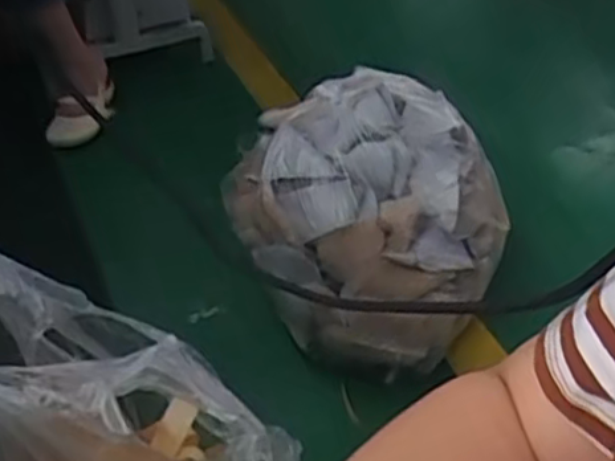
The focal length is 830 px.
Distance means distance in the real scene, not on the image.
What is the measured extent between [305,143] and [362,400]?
0.42 meters

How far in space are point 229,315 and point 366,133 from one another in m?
0.39

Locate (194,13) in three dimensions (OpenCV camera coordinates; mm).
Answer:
(-288, -555, 2159)

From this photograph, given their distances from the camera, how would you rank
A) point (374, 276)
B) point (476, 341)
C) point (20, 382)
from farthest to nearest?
point (476, 341) > point (374, 276) > point (20, 382)

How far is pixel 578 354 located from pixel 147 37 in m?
1.91

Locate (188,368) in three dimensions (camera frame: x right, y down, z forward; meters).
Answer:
(-0.063, 0.074, 0.447)

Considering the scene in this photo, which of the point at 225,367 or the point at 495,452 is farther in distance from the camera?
the point at 225,367

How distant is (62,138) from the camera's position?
6.423 ft

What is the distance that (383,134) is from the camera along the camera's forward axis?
1280mm

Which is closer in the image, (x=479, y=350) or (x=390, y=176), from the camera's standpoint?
(x=390, y=176)

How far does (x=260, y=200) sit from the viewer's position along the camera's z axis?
1.32 metres

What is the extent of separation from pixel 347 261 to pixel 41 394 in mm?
856

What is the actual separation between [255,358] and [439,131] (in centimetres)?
46.2

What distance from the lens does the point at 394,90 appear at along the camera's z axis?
4.299ft

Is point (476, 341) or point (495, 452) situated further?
point (476, 341)

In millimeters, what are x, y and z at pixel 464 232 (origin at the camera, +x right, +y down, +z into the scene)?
(246, 3, 1280)

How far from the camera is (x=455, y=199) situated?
1.25 m

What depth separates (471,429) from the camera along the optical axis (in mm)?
322

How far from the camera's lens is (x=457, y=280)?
1.30 metres

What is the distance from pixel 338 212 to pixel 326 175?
59 mm

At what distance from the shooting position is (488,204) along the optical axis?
51.68 inches

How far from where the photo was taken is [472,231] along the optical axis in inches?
51.10

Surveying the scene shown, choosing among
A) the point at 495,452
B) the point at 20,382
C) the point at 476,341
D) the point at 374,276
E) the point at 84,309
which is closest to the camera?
the point at 495,452
